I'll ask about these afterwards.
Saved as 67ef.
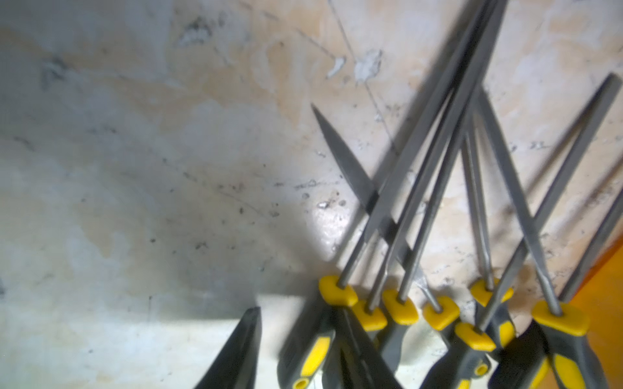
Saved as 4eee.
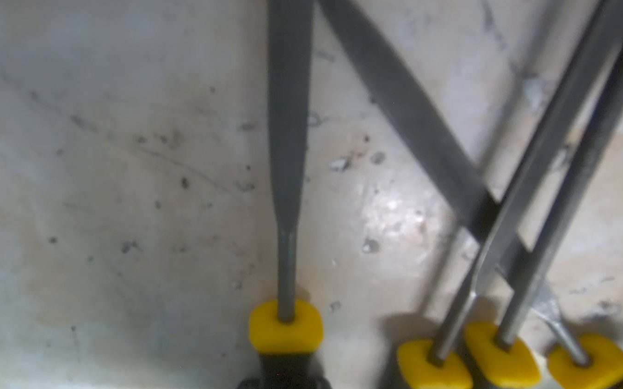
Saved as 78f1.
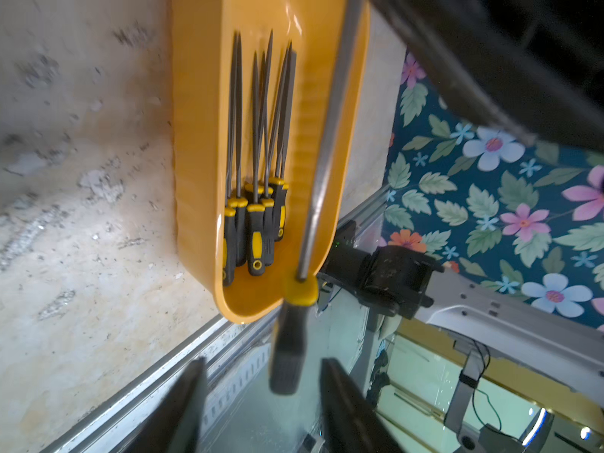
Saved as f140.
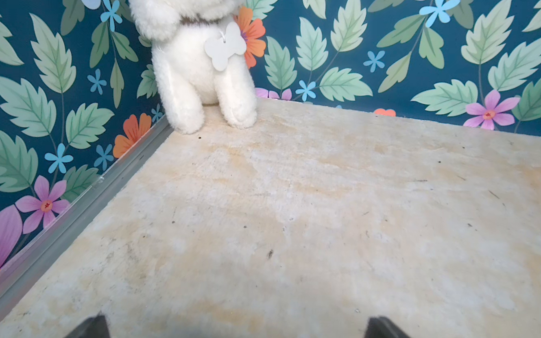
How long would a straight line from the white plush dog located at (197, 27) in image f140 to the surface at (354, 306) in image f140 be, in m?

roughly 0.314 m

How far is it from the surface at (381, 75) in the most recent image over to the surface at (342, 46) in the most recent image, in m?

approx 0.072 m

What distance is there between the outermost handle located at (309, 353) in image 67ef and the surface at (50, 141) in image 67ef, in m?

Around 0.113 m, point to point.

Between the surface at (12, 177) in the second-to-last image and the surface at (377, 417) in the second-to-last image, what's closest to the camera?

That would be the surface at (377, 417) in the second-to-last image.

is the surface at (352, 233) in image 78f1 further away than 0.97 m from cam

Nope.

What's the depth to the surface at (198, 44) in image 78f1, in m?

Close to 0.125 m.

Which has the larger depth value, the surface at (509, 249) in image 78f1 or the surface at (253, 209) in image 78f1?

The surface at (509, 249) in image 78f1 is the farther one.

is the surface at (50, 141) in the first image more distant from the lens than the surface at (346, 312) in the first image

Nope.

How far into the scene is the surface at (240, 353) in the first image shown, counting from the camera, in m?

0.069 m.

